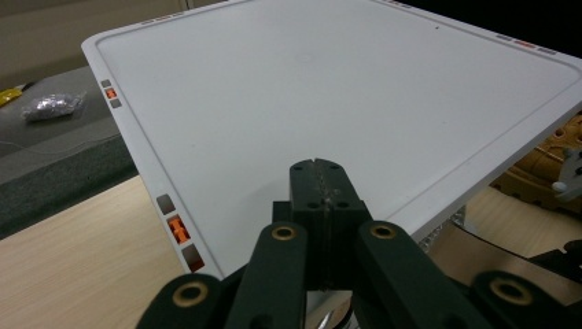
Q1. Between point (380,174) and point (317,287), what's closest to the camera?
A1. Point (317,287), it seems.

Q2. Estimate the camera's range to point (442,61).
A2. Somewhere near 186 mm.

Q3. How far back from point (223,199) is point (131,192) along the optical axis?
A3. Something like 223 mm.

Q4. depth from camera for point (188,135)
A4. It's roughly 144 mm from the lens.

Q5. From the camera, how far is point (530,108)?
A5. Maybe 147 mm.

